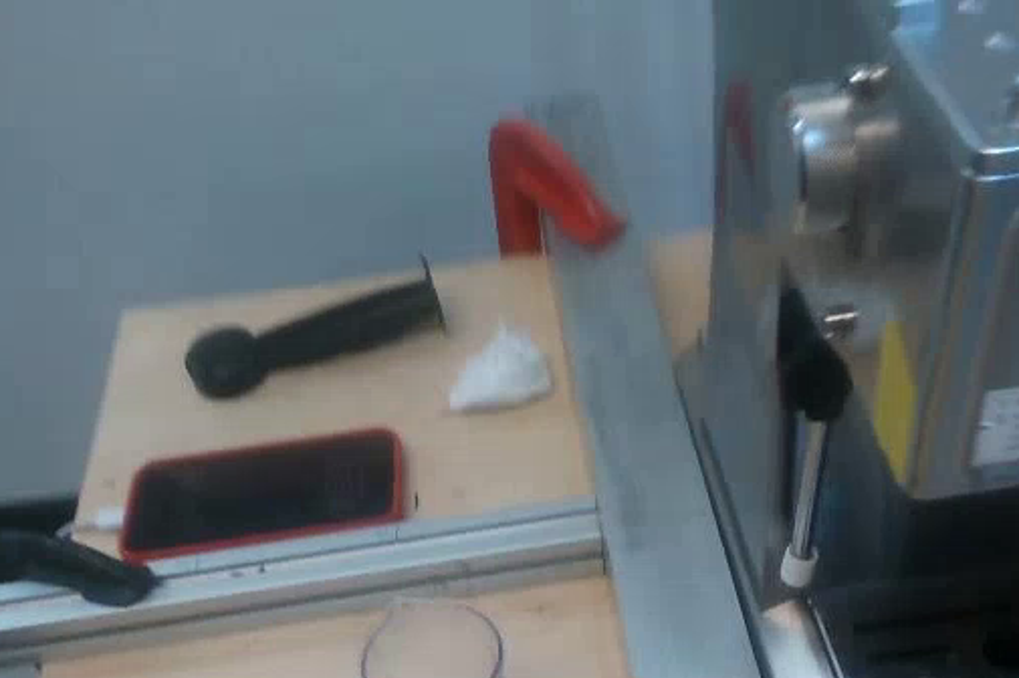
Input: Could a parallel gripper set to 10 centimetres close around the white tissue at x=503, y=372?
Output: yep
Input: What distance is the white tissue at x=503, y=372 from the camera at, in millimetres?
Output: 690 millimetres
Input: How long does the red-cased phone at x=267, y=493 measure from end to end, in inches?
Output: 6.0 inches
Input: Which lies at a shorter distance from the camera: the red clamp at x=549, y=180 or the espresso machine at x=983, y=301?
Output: the espresso machine
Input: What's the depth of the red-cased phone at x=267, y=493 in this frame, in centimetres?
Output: 65.8 centimetres
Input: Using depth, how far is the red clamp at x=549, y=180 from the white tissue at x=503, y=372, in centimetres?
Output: 13.5 centimetres
